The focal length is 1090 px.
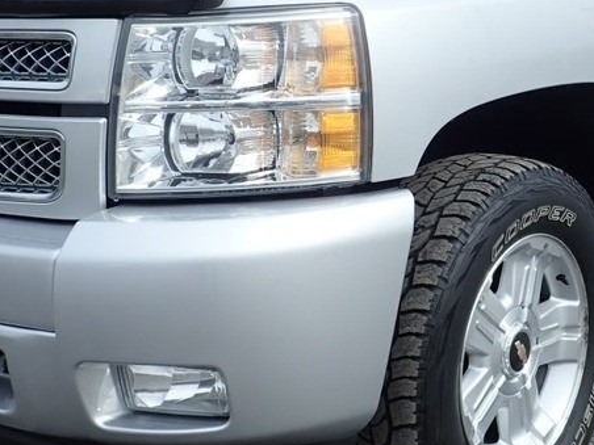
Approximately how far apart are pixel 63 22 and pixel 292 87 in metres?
0.40

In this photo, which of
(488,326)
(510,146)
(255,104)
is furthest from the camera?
(510,146)

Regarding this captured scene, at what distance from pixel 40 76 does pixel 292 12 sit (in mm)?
451

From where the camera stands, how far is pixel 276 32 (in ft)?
5.97

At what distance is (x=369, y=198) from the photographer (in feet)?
6.11

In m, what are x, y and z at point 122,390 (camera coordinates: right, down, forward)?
(-0.29, 0.28, 1.89)

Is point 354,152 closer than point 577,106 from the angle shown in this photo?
Yes

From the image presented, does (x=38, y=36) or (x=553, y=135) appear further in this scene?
(x=553, y=135)

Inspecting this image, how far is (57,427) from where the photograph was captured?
192cm

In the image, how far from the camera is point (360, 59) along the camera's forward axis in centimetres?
184

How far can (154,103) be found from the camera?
1.81 m

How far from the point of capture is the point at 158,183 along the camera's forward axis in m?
1.83

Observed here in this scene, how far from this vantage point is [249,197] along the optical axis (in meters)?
1.83

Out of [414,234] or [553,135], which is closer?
[414,234]

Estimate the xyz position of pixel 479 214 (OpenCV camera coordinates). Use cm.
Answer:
(34, -1, 204)

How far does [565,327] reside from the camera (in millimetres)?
2418

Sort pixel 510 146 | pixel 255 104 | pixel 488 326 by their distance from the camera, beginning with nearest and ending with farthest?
pixel 255 104 < pixel 488 326 < pixel 510 146

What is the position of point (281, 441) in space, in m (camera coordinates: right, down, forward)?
(-0.02, 0.37, 1.90)

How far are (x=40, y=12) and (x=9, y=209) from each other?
349 millimetres

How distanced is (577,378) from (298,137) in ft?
3.29

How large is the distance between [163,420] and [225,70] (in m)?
0.60

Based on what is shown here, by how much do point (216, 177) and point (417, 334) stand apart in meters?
0.47

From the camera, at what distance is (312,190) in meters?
1.83
